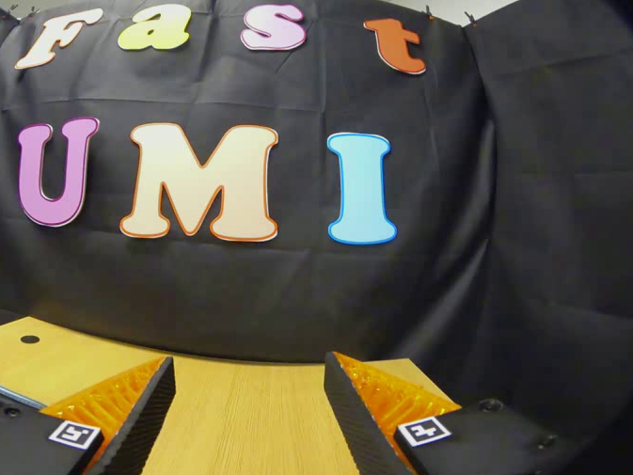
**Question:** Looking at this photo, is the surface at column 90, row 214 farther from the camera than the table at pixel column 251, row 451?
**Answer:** yes

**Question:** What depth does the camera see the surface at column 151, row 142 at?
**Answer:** I'd say 59.0 cm.

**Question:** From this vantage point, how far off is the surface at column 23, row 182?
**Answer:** About 49.7 cm.

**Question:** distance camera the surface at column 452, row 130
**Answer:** 78.4 cm, roughly.

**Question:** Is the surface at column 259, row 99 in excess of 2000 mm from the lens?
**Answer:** no

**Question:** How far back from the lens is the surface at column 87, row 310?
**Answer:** Somewhere near 57.0 cm.

